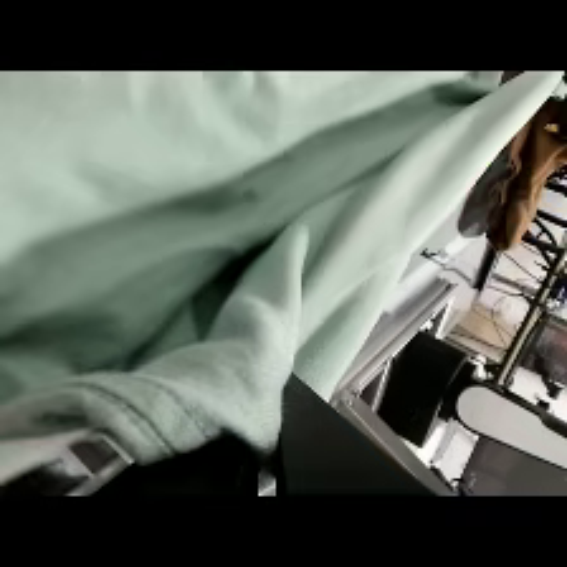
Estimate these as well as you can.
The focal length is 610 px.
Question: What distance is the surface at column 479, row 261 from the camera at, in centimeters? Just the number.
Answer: 108.0

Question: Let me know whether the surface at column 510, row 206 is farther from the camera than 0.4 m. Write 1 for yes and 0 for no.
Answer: 1

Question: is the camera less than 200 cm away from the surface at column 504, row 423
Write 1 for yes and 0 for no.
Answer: 1

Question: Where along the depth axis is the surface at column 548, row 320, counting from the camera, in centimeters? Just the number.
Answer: 307.1

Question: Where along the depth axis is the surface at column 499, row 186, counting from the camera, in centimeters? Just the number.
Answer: 90.3

